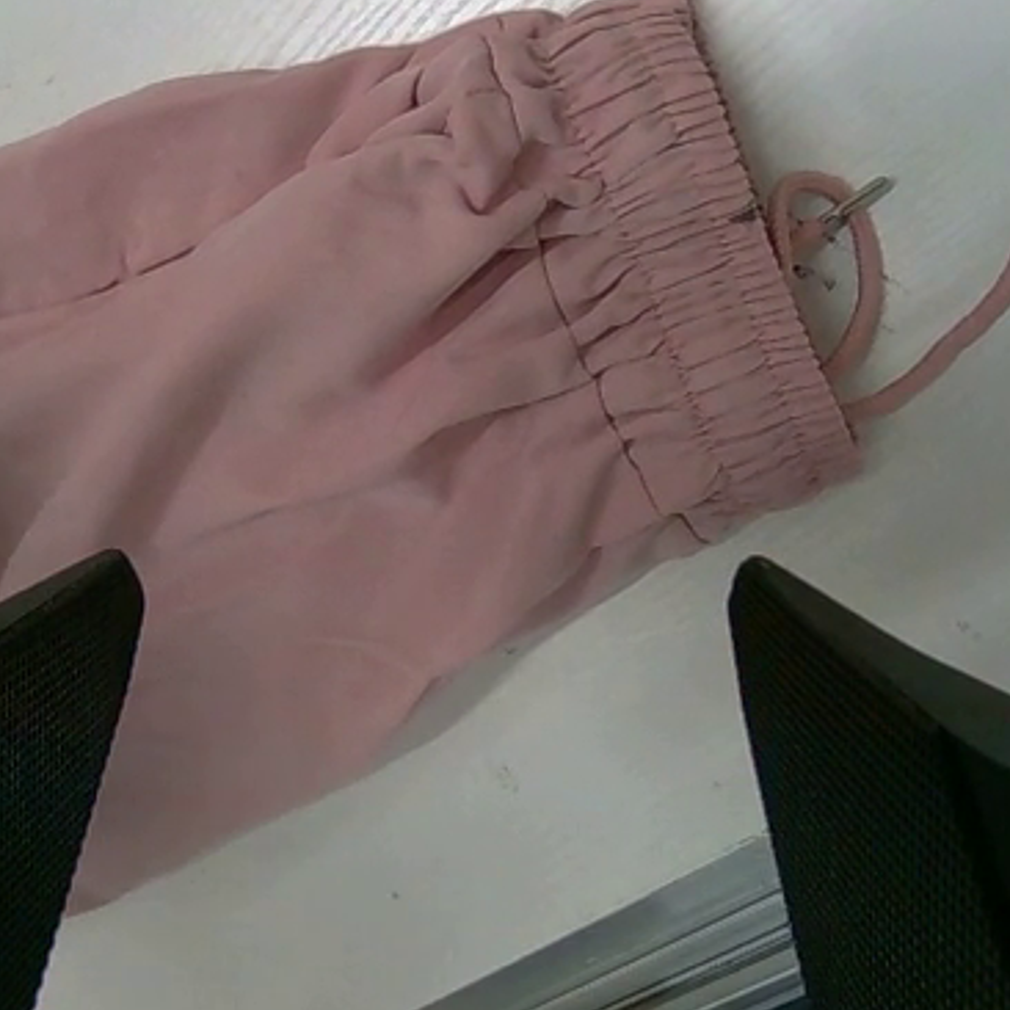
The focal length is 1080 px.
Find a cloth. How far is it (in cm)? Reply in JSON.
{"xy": [404, 340], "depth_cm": 26.4}
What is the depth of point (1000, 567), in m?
0.278
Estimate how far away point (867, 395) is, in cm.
27.4
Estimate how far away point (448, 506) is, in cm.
28.0
